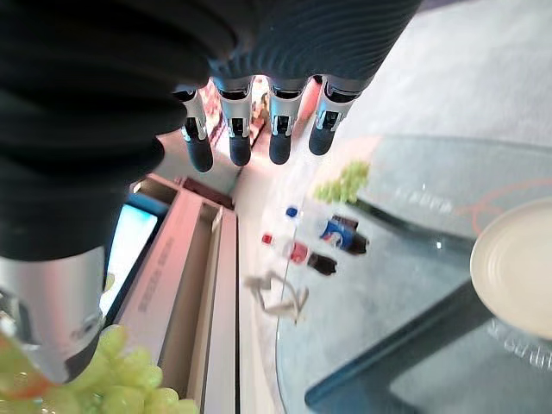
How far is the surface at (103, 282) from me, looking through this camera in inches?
2.9 inches.
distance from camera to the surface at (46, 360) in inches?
3.0 inches.
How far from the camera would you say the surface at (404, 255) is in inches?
24.2 inches.
